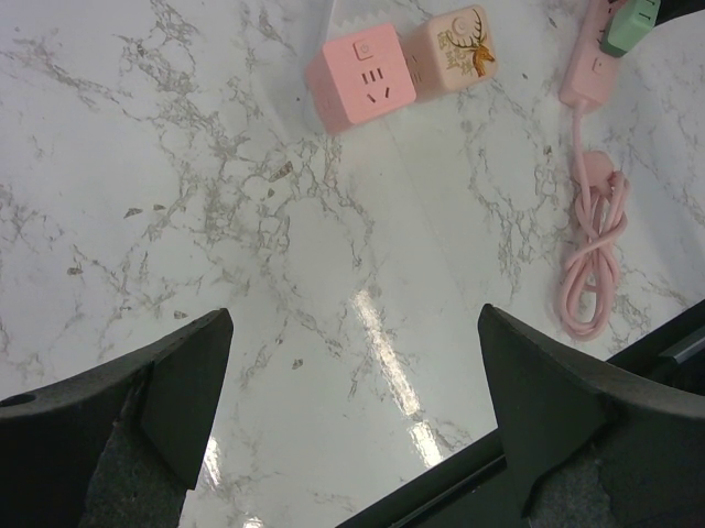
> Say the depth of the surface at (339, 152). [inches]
15.7 in
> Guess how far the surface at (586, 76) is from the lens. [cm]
44.9 cm
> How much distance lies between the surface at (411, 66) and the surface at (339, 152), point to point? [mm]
96 mm
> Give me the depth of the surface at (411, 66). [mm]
358 mm
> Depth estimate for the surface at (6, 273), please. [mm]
320 mm
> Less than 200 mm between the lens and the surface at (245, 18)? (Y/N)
N
